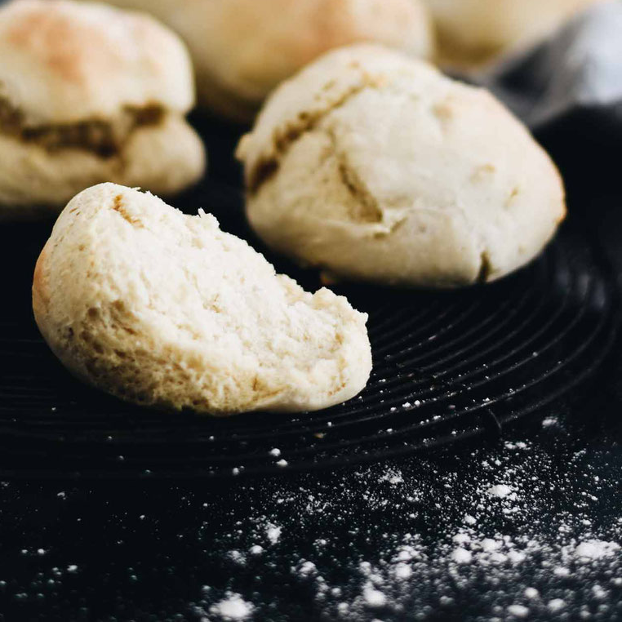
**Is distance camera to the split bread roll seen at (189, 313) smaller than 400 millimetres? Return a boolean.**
true

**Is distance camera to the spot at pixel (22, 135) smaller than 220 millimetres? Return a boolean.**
false

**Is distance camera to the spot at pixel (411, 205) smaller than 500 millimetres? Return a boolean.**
true

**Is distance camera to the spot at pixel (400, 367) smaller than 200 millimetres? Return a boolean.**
false

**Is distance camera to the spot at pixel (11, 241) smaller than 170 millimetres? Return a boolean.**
false

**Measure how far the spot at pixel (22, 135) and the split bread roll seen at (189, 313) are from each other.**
3.2 inches

